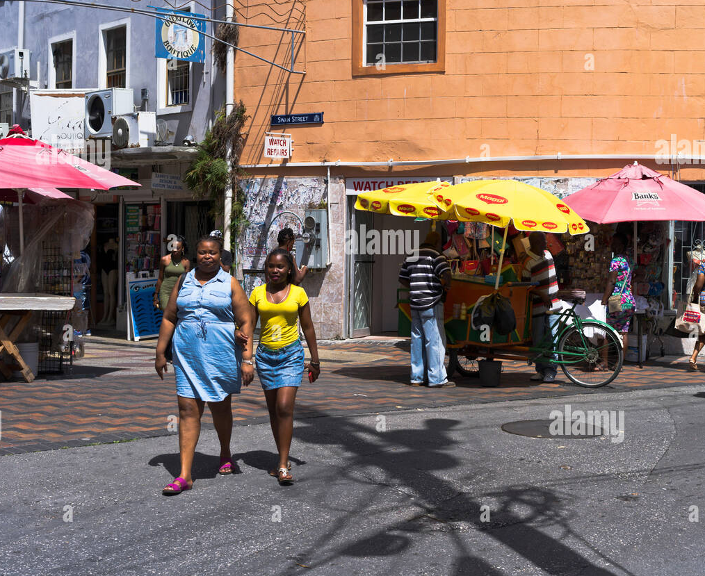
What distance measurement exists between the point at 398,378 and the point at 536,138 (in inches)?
206

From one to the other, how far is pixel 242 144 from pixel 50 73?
6.59 meters

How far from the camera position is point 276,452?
7716 millimetres

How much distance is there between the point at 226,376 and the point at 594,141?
1010cm

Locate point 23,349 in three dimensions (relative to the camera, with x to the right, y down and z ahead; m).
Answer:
(-3.93, 0.74, 11.62)

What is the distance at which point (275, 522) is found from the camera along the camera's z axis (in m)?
5.68

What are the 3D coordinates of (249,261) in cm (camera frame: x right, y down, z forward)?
(-187, -48, 1742)

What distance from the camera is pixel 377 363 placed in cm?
1396

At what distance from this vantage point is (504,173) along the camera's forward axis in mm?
15433

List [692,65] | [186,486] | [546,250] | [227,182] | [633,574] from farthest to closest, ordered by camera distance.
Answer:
[227,182]
[692,65]
[546,250]
[186,486]
[633,574]

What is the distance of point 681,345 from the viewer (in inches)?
587

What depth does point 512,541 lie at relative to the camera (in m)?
5.33

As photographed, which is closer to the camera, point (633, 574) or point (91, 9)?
point (633, 574)

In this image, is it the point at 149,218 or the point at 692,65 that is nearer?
the point at 692,65

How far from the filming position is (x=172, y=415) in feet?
30.0

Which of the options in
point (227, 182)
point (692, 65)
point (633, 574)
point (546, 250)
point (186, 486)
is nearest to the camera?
point (633, 574)

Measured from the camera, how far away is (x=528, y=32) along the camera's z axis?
1523cm

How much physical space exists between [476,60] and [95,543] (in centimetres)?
1191

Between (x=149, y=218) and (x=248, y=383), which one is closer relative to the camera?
(x=248, y=383)

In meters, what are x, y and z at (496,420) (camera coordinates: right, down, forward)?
(1.37, 1.26, 9.11)

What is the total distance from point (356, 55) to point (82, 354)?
6766mm

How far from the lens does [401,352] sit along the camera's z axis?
15146 millimetres

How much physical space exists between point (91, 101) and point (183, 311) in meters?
13.8
